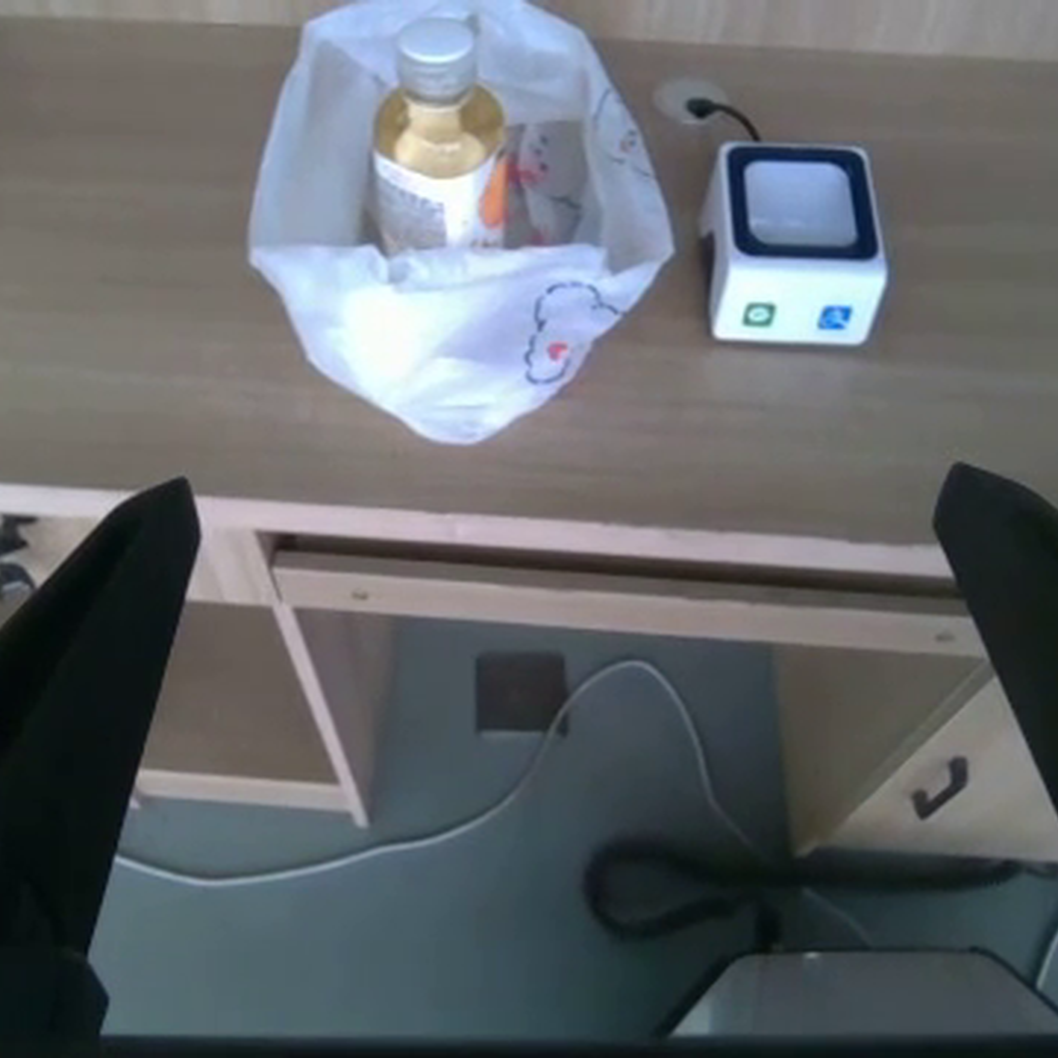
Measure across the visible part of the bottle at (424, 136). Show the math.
Physical size ≈ 6.6 cm
Edge pixels: (374, 136), (504, 136)
Size in pixels = 504 − 374 = 130 px
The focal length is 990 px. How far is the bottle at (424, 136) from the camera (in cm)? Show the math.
Distance = focal length × physical size / size in pixels = 990 × 6.6 / 130 = 50.3 cm
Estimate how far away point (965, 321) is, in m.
0.62
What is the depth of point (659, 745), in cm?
120.7
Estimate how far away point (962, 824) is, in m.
0.96
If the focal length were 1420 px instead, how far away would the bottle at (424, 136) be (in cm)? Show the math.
Distance = focal length × physical size / size in pixels = 1420 × 6.6 / 130 = 72.1 cm
